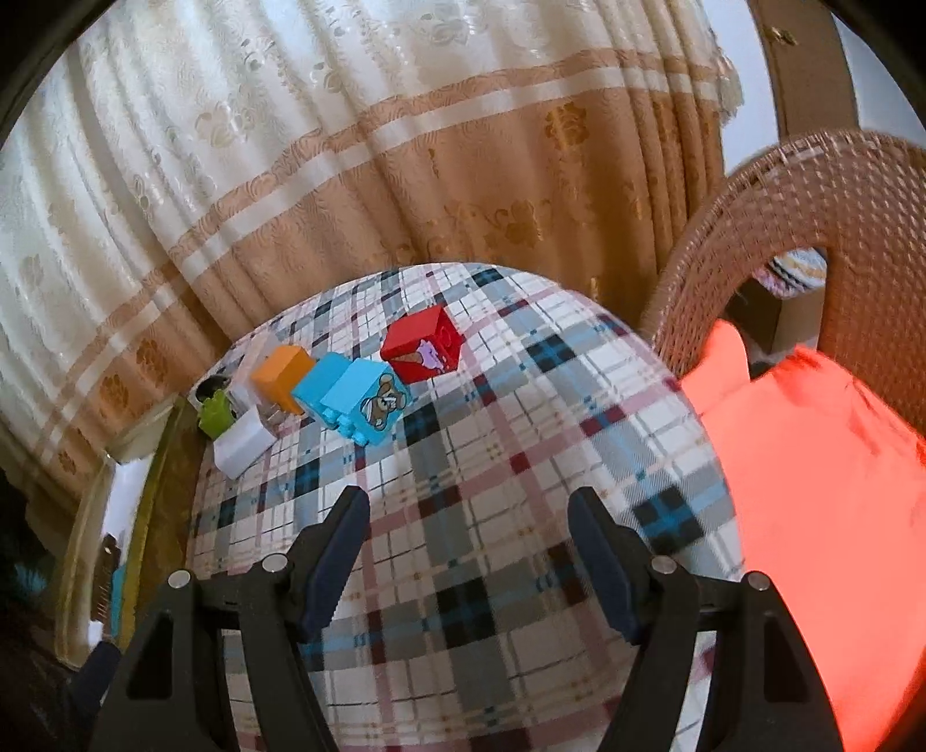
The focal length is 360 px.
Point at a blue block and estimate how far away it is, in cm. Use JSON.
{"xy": [368, 398], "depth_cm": 19.0}
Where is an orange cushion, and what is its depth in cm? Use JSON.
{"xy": [721, 369], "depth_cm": 26.8}
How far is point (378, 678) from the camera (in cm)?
10.6
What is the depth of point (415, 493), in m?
0.167
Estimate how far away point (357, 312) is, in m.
0.320
